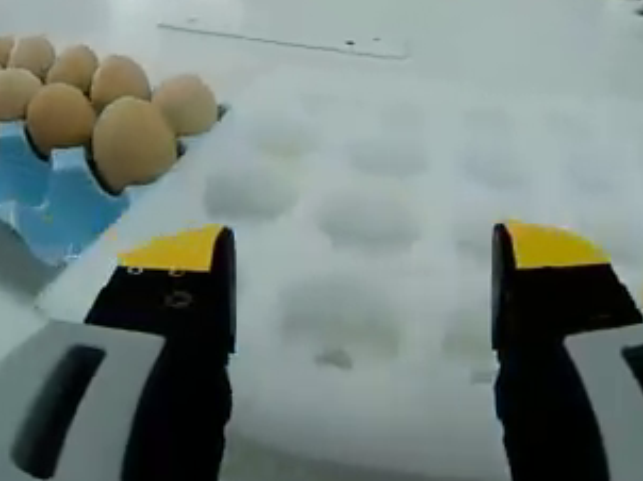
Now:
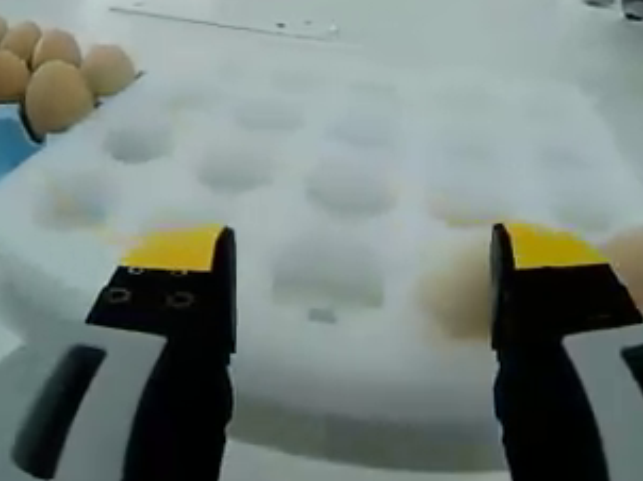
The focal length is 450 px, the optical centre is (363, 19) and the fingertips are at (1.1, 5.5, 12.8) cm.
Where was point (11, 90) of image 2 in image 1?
[73, 131]
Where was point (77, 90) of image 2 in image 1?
[155, 132]
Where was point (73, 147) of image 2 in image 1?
[162, 205]
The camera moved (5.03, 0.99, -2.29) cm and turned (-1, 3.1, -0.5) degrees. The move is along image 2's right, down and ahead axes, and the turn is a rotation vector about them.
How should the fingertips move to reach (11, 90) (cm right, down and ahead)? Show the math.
Match in image 1: (73, 131)
Lens distortion: large, but it mostly cancels out here
Without the rotation = (73, 131) rotated by (1, -3.1, 0.5) degrees = (38, 124)
Parallax in y = 124 - 90 = 34 px
Pixels from centre = 124 - 19 = 105 px
Depth = (focal length * move down - pixels from centre * move ahead) / parallax = (450 * 0.99 - 105 * (-2.29)) / 34 = (445.5 - (-240.45)) / 34 = 685.95 / 34 = 20.2 cm
Right of the camera ~ -20.6 cm
Down from the camera ~ 4.1 cm
Offset = (right, down, depth) - fingertips = (-20.6, 4.1, 20.2) - (1.1, 5.5, 12.8) = (-21.7, -1.4, 7.4) cm
Would the fingertips close on that exact spot? no
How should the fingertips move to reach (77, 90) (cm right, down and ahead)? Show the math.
Match in image 1: (155, 132)
Lens distortion: too large to triangulate
Estimated depth ~ 21.0 cm
Right of the camera ~ -15.7 cm
Down from the camera ~ 3.9 cm
Offset = (right, down, depth) - fingertips = (-15.7, 3.9, 21.0) - (1.1, 5.5, 12.8) = (-16.8, -1.6, 8.2) cm
Would the fingertips close on that exact spot? no
